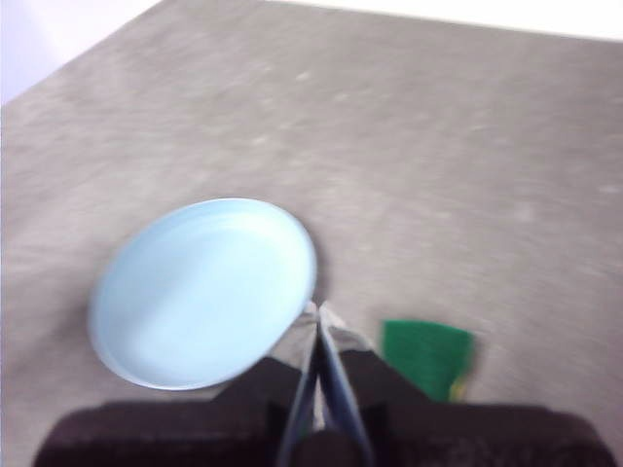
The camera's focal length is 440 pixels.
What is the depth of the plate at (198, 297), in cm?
38.1
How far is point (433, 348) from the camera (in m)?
0.31
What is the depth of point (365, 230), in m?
0.44
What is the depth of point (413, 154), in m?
0.50
